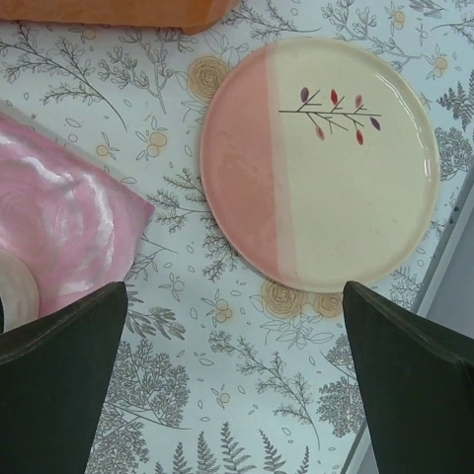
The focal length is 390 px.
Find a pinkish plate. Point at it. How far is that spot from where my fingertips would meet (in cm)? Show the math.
Where the fingertips would meet: at (233, 291), depth ≈ 14.9 cm
Pinkish plate: at (321, 163), depth ≈ 32.3 cm
Ahead = object depth - fingertip depth = 32.3 - 14.9 = 17.4 cm
Right of the fingertips ≈ 7.1 cm
Down from the fingertips ≈ -8.4 cm
Total distance = √(ahead² + right² + down²) = √(17.4² + 7.1² + (-8.4)²) = 20.6 cm
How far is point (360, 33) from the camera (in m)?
0.342
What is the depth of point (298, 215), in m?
0.315
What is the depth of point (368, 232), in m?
0.330
